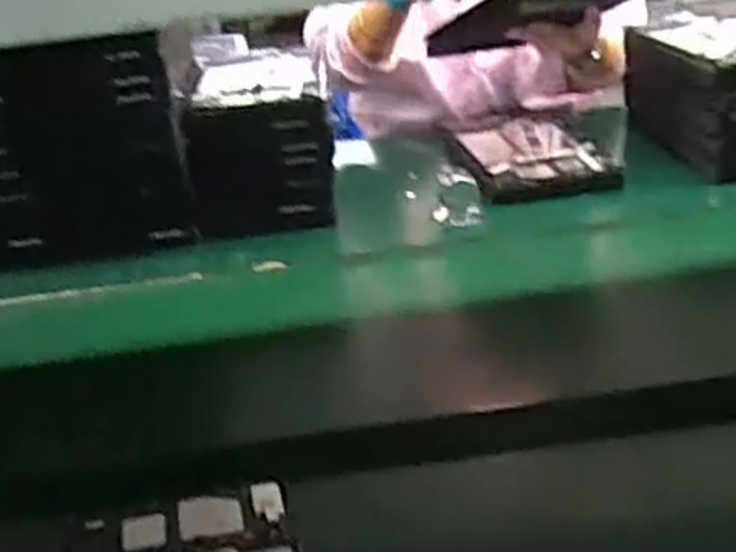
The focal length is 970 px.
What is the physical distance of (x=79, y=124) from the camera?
1003 millimetres

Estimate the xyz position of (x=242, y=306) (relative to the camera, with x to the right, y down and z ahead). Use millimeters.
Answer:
(-128, 31, 972)

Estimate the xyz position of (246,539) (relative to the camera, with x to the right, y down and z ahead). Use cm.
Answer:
(-8.0, 17.0, 63.0)

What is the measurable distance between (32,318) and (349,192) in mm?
576

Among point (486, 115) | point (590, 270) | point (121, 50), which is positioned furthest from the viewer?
point (486, 115)

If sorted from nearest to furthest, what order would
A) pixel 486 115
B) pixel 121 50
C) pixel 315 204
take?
1. pixel 121 50
2. pixel 315 204
3. pixel 486 115

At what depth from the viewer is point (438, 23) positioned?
1.236 metres

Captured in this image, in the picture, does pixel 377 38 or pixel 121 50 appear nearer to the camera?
pixel 121 50

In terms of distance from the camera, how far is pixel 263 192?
3.528ft

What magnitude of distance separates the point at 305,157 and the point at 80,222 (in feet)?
0.859

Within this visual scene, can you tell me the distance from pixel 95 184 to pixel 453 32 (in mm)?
511

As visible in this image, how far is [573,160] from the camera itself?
1.160m

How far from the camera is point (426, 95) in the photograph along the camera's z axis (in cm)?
135.8

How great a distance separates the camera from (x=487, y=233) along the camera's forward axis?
49.27 inches

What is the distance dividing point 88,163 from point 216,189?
0.467 feet

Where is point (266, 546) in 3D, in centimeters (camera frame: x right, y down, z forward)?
(-6.6, 17.3, 62.4)

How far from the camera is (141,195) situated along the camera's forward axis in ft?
3.433

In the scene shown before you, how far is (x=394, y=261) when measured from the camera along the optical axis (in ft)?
4.549

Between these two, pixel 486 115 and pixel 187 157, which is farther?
pixel 486 115

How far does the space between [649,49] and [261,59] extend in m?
0.485

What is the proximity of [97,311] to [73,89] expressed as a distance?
233 mm

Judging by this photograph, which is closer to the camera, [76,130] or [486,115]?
[76,130]

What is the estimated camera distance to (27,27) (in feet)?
0.866
